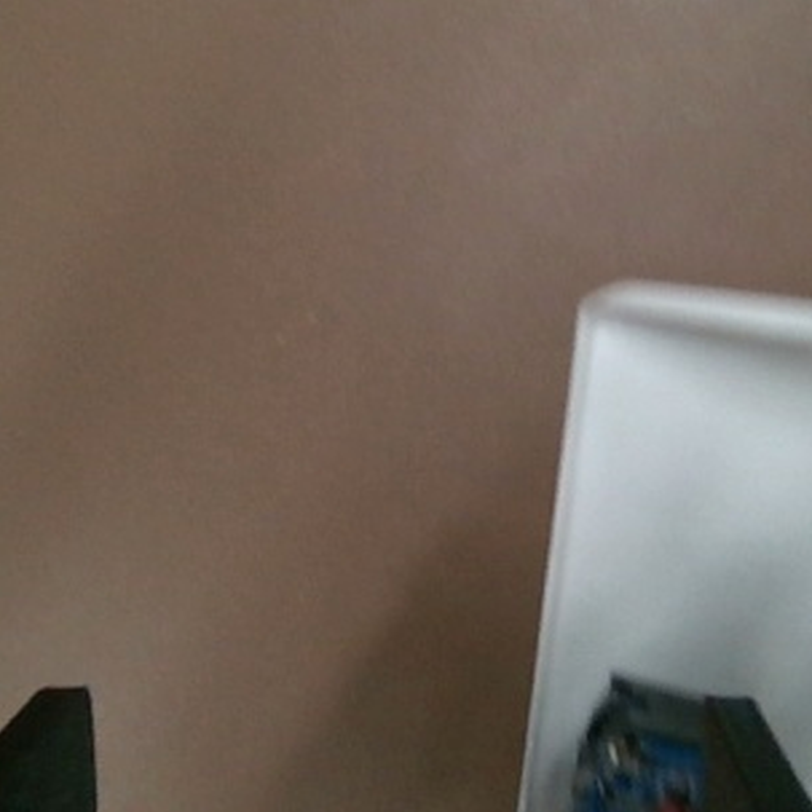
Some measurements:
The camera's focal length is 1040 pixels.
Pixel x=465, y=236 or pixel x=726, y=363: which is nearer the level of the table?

pixel x=465, y=236

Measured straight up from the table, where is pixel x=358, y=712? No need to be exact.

0 centimeters

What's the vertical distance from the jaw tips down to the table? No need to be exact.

14 centimeters

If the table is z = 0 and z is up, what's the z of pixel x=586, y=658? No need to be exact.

3 centimeters

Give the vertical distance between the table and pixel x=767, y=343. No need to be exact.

3 centimeters

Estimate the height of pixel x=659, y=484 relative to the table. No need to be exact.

3 centimeters

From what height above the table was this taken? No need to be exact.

29 centimeters

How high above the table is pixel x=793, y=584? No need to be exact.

5 centimeters

